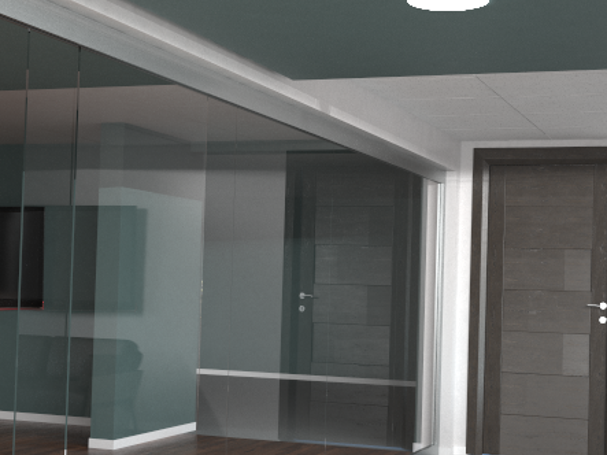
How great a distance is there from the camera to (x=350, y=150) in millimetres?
6459

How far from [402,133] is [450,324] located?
1.84m

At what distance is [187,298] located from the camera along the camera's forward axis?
4.57 metres

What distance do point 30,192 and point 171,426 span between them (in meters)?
1.27

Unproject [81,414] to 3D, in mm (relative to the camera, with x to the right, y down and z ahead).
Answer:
(-707, 596, 3843)

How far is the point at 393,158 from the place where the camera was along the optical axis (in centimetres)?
720

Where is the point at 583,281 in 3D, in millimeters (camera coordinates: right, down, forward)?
(1894, 368, 8294)

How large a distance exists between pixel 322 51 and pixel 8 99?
3.32 meters

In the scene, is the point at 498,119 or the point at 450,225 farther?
the point at 450,225

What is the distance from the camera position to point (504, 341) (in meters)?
8.44

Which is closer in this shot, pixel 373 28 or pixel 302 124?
pixel 373 28

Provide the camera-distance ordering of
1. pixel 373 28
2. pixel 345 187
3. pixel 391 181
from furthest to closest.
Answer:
pixel 391 181, pixel 345 187, pixel 373 28

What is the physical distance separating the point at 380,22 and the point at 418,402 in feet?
14.0

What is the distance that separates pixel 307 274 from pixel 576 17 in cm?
228

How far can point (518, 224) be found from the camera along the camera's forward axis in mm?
8464

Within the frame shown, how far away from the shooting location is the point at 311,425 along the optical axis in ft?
19.5

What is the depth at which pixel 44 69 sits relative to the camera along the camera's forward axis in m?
3.64

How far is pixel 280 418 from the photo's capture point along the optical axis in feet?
18.1

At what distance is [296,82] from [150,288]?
1506 millimetres

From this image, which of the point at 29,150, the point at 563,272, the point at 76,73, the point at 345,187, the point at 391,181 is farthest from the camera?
the point at 563,272

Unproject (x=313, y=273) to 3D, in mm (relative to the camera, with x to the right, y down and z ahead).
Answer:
(46, 224, 5926)

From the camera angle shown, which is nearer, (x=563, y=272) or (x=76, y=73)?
(x=76, y=73)

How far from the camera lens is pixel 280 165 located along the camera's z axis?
5.48 m
